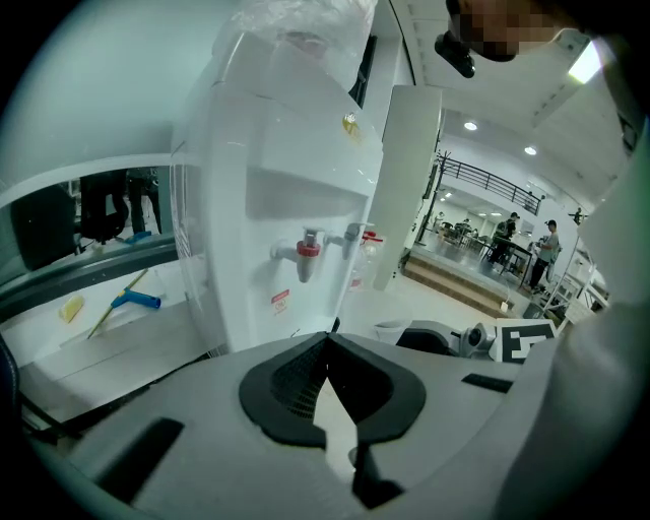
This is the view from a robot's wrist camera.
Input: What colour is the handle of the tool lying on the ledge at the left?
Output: Blue
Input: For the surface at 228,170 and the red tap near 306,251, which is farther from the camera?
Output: The red tap near 306,251 lies farther out.
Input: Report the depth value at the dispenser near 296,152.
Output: About 10.6 cm.
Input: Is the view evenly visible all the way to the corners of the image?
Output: No, the corners are dark and the wide-angle view looks curved.
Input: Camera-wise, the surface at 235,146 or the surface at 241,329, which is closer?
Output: I'd say the surface at 235,146.
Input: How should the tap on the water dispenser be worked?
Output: Gently, with a container held underneath
